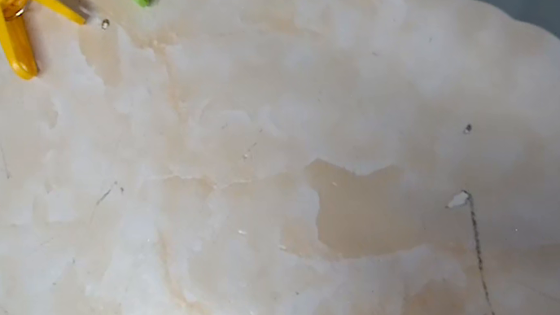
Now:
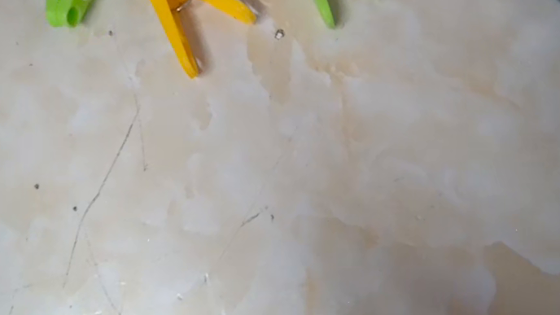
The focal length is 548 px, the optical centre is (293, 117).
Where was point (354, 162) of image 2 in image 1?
[184, 121]
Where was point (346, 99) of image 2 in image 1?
[169, 67]
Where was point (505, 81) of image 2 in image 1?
[303, 13]
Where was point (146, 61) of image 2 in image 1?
out of view
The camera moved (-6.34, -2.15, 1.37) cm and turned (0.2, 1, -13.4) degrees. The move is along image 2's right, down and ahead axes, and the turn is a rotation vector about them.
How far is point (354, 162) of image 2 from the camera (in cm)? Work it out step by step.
Same point in image 1: (184, 121)
Lens distortion: small
Without the rotation = (184, 121) rotated by (-0.2, -1, 13.4) degrees = (176, 96)
Parallax in x = 176 − 354 = -178 px
Pixels from centre = 176 − 293 = -117 px
Depth = (focal length × move right − pixels from centre × move ahead) / parallax = (548 × (-6.34) − (-117) × 1.37) / (-178) = (-3474.32 − (-160.29)) / (-178) = -3314.03 / (-178) = 18.6 cm
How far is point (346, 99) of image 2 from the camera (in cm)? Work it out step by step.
Same point in image 1: (169, 67)
Lens distortion: small
Without the rotation = (169, 67) rotated by (-0.2, -1, 13.4) degrees = (174, 40)
Parallax in x = 174 − 346 = -172 px
Pixels from centre = 174 − 293 = -119 px
Depth = (focal length × move right − pixels from centre × move ahead) / parallax = (548 × (-6.34) − (-119) × 1.37) / (-172) = (-3474.32 − (-163.03)) / (-172) = -3311.29 / (-172) = 19.3 cm
